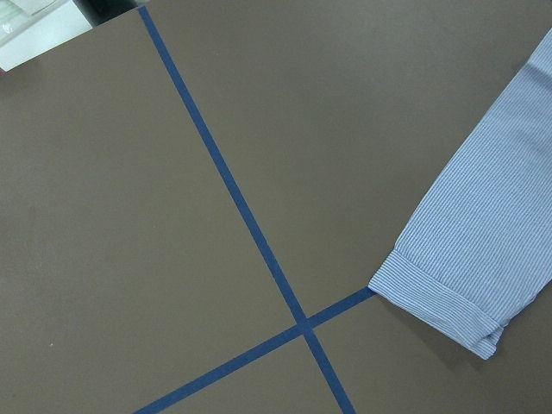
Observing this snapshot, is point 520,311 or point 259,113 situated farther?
point 259,113

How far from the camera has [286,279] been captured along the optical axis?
38.0 cm

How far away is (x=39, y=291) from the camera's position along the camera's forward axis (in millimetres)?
394

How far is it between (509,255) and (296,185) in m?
0.207

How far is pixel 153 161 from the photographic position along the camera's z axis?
419mm

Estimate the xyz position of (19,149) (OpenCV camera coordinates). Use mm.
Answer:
(-279, -65, 434)

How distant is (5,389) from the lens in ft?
1.227

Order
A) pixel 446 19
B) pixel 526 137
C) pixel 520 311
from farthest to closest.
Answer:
pixel 446 19 > pixel 526 137 > pixel 520 311

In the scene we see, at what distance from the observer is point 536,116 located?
0.400 meters

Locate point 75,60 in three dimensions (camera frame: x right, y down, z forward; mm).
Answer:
(-229, -169, 456)

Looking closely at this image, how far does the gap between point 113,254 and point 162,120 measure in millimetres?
149

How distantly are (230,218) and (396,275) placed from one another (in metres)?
0.167

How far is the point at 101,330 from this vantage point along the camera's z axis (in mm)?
381

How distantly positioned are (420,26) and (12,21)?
57.7 centimetres

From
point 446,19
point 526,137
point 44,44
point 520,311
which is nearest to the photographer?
point 520,311

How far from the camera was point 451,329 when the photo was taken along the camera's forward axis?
353 mm

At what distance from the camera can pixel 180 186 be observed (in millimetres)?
410

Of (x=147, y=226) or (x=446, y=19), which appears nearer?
(x=147, y=226)

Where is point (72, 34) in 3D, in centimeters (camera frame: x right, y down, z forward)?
(-29.6, -25.4, 57.9)

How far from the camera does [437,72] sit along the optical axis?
0.419 m

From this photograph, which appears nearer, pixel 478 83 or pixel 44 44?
pixel 478 83

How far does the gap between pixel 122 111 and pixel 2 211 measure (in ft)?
0.534

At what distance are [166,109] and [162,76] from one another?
41 millimetres
